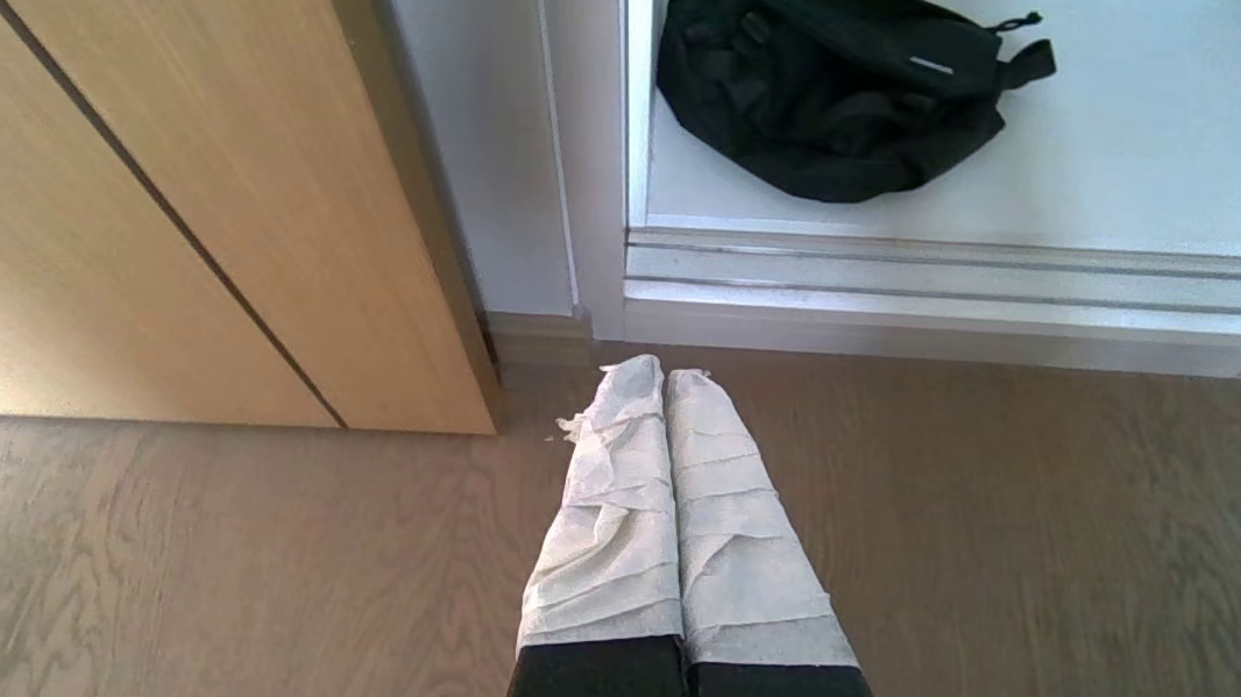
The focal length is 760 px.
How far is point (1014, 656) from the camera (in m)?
0.678
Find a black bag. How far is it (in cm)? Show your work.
Position in the image: (839, 83)
Endpoints: (665, 95), (999, 95)
Size in pixels = 999 − 665 = 334 px
Actual size ≈ 34.9 cm
Distance from the camera = focal length × actual size / size in pixels = 760 × 34.9 / 334 = 79.4 cm
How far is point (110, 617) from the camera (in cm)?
72.3
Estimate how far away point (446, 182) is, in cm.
59.3
